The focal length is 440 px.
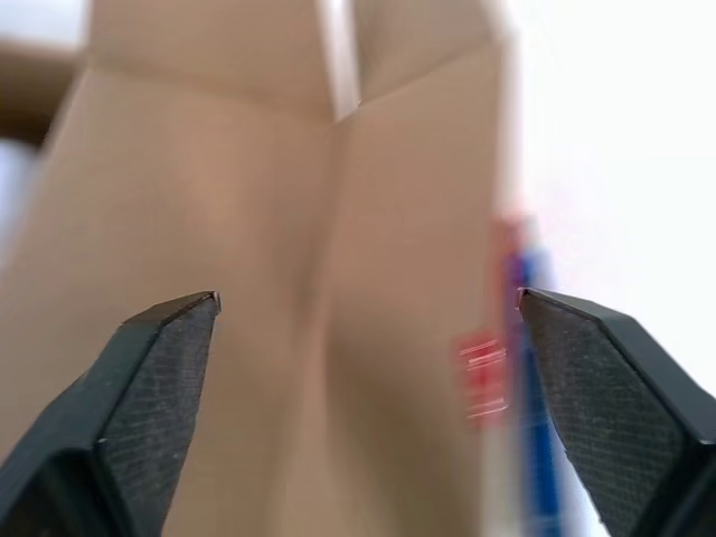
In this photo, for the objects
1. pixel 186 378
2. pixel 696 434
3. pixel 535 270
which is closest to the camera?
pixel 696 434

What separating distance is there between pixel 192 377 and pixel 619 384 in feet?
0.244

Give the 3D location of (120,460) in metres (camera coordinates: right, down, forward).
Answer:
(-0.031, 0.026, 0.058)

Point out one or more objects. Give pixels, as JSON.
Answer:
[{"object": "red tape", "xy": [483, 375]}, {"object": "slim blue cutter", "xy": [540, 448]}, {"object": "pale bench", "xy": [627, 147]}, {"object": "box", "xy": [281, 224]}]

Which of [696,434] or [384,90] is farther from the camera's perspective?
[384,90]

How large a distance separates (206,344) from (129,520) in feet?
0.131

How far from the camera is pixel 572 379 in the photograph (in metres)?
0.080

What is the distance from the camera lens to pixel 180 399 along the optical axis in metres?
0.079

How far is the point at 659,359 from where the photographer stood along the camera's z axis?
0.065 metres

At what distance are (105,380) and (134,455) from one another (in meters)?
0.011

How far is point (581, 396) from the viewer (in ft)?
0.252

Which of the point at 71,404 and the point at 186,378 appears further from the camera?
the point at 186,378

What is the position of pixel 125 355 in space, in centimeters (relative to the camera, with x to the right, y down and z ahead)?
(-3.4, 1.3, 6.6)

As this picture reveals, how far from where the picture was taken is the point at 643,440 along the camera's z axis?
0.062 meters

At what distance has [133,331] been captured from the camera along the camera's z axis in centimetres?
7.2

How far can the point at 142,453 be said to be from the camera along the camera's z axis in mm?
64

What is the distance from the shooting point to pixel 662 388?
6.0 cm
